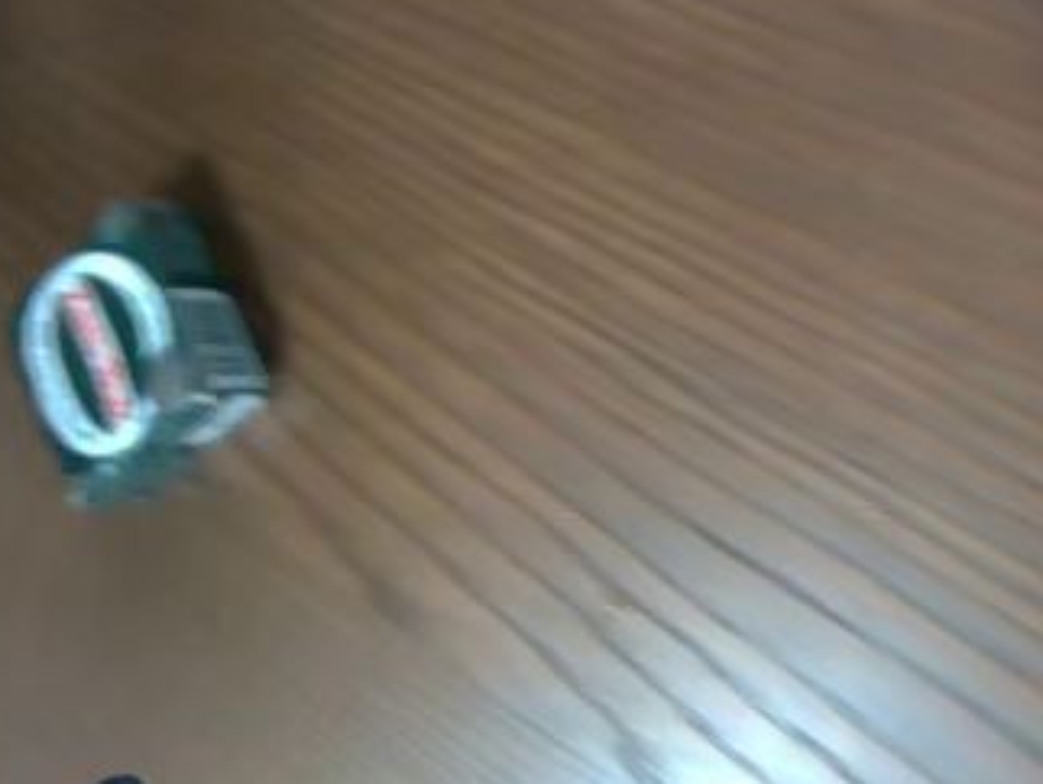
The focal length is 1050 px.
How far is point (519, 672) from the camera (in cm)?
26.1
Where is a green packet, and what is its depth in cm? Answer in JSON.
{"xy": [134, 338], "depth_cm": 28.1}
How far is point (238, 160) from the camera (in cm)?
29.3
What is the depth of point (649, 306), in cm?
24.1
